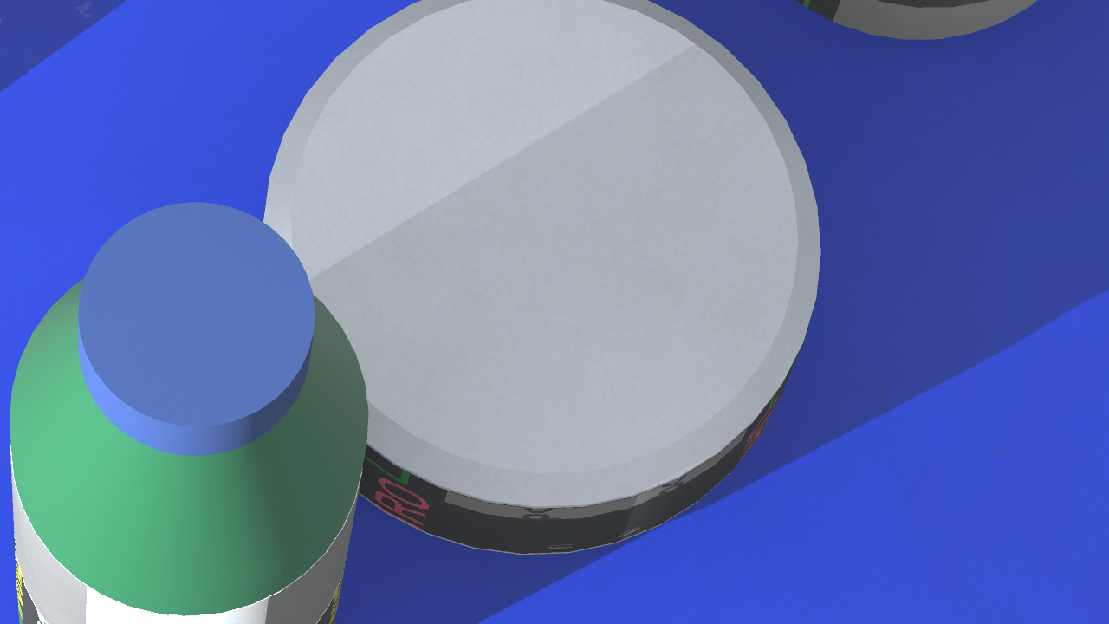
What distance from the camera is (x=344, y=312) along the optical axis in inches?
30.35

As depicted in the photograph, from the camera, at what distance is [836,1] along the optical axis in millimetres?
816

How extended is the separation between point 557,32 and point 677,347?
0.053 m

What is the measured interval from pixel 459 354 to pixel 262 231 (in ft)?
0.382

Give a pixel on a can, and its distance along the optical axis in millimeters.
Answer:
[551,262], 776 millimeters

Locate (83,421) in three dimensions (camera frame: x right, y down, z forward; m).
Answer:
(-0.061, 0.014, 0.672)

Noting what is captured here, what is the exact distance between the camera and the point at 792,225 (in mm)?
781

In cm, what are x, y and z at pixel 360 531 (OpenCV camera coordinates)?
(-3.0, 3.4, 79.7)

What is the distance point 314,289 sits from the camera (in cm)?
77.1

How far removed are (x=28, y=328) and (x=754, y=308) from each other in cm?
11.5

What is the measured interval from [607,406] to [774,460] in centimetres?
4.6

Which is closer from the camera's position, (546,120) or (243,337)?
(243,337)

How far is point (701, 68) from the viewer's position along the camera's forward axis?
31.02 inches

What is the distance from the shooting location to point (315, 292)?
771 mm

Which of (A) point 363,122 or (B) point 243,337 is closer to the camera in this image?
(B) point 243,337

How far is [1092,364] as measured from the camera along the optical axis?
81.6cm

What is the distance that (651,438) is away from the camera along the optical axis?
2.522 feet

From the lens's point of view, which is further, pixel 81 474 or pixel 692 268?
pixel 692 268
